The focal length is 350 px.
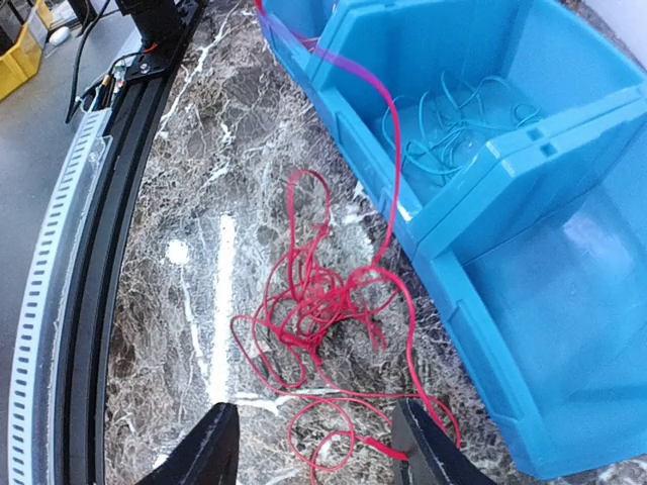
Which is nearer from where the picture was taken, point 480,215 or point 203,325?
point 480,215

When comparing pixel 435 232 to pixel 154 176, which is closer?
pixel 435 232

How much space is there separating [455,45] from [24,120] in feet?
1.948

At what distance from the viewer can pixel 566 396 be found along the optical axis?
18.1 centimetres

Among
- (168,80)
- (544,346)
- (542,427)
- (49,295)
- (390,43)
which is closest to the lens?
(542,427)

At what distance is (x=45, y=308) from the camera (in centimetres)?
24.9

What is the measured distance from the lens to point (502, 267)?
0.225m

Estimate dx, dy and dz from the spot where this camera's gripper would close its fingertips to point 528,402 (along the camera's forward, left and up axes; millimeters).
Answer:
(48, -110, -30)

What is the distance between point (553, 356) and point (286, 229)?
21.9cm

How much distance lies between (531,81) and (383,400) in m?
0.328

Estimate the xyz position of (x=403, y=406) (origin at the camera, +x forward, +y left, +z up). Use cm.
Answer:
(9.0, -2.6, -4.7)

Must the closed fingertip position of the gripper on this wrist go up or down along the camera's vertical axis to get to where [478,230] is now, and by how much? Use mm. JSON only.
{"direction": "up", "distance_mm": 59}

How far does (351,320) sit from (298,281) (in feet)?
0.151

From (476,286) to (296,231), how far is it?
0.449 ft

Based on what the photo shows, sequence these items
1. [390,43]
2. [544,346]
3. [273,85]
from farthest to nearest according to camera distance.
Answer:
[273,85]
[390,43]
[544,346]

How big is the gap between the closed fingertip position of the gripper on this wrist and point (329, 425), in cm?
12.4

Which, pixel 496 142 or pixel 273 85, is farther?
pixel 273 85

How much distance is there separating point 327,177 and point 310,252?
6.7cm

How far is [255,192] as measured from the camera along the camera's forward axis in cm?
27.8

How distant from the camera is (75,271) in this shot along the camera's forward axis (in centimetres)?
26.3

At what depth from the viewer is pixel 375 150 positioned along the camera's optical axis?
21.6cm

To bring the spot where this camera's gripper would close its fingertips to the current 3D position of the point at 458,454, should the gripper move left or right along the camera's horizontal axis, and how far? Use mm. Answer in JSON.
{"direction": "right", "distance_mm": 32}

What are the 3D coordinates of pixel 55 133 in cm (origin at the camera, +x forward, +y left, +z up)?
(35.4, 34.1, 14.4)

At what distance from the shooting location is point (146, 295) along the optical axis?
0.249 m

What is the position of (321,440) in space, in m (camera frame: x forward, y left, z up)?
(0.196, -0.005, -0.124)

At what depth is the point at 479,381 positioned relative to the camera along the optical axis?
0.569 ft

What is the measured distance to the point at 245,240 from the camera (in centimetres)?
26.0
